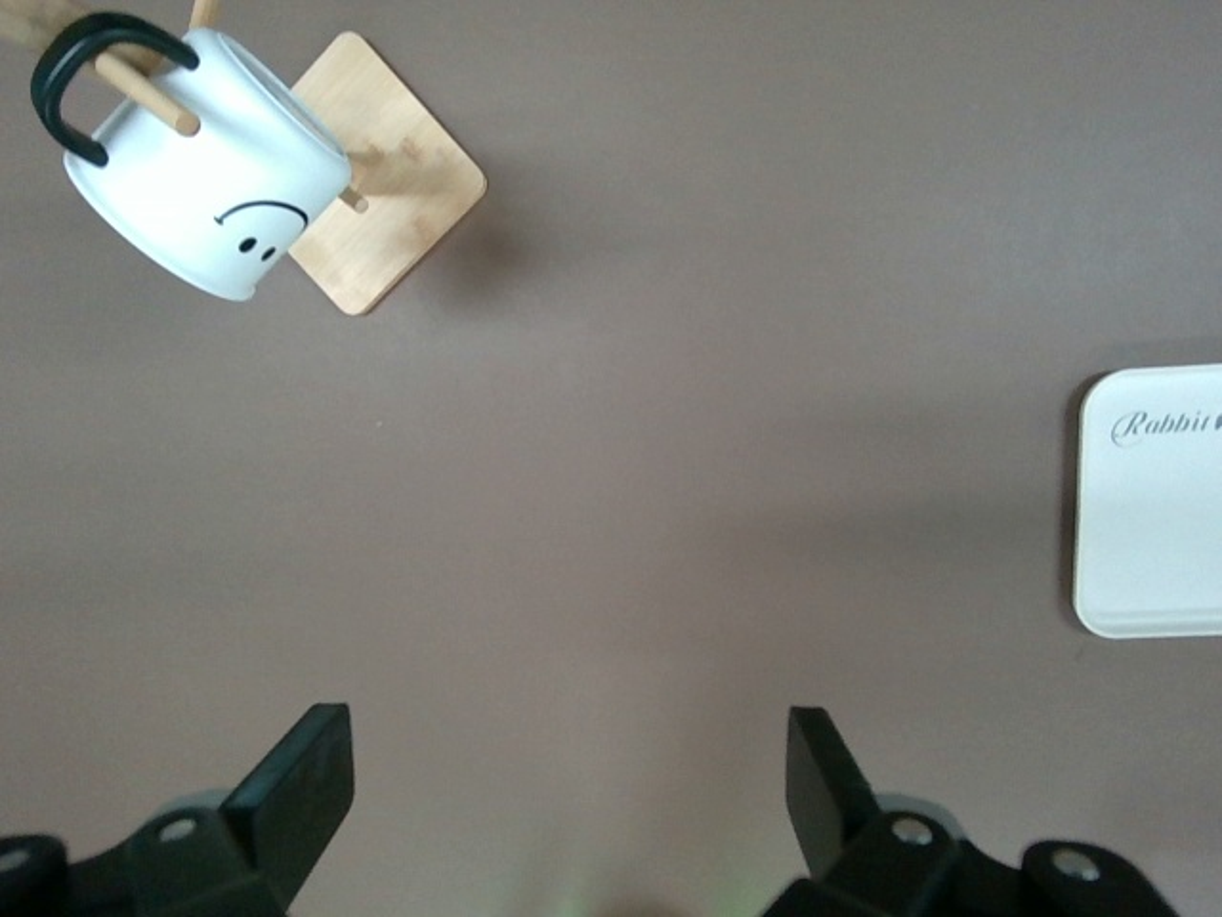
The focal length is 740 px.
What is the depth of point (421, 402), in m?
0.620
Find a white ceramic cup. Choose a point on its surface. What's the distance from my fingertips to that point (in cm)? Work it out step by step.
Where the fingertips would meet: at (570, 746), depth ≈ 16.4 cm
White ceramic cup: at (214, 201), depth ≈ 31.3 cm
Forward = object depth − fingertip depth = 31.3 − 16.4 = 14.9 cm
Right of the fingertips ≈ -16.1 cm
Down from the fingertips ≈ -17.5 cm
Distance = √(forward² + right² + down²) = √(14.9² + (-16.1)² + (-17.5)²) = 28.1 cm
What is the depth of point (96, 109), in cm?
60.0
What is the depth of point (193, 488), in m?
0.646
